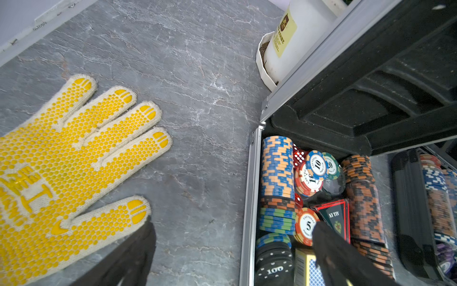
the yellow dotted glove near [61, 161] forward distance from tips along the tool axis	0.069 m.
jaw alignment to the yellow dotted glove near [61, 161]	Left 0.164 m / up 0.001 m.
